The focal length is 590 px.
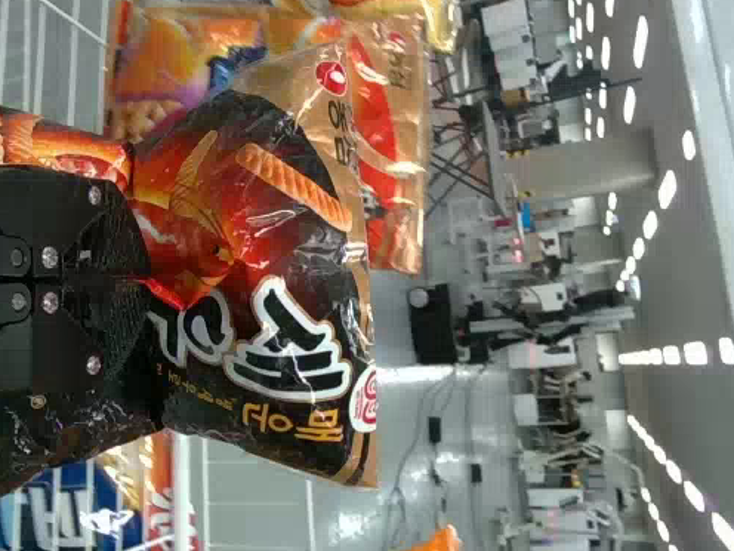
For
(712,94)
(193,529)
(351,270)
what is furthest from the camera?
(193,529)

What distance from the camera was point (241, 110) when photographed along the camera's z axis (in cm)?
20.5

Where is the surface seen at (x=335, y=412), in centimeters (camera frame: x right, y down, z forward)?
(-1.1, 4.5, 19.1)

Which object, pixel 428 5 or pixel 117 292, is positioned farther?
pixel 428 5

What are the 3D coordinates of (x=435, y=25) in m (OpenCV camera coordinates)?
(0.045, -0.165, 0.387)

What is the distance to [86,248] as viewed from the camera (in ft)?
0.496

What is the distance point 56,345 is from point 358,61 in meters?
0.272

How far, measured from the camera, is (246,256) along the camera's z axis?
0.178 m

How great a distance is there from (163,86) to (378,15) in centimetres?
14.4

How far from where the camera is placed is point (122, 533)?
14.29 inches

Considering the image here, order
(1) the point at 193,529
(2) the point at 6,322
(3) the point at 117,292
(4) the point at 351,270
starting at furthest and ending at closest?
(1) the point at 193,529 > (4) the point at 351,270 > (3) the point at 117,292 > (2) the point at 6,322

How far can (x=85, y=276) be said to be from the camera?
14.9 centimetres

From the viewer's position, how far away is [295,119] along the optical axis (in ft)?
0.651

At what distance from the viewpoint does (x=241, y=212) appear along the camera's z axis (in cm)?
18.2

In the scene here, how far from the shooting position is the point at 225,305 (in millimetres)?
180

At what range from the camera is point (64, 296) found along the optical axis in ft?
0.447

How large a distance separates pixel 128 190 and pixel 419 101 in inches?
8.07

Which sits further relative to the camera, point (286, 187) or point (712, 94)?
point (712, 94)

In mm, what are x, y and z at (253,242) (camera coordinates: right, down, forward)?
(-35, -10, 179)

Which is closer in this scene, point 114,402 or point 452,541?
point 114,402

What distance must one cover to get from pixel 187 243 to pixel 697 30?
0.305 metres

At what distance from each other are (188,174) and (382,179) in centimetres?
15.9
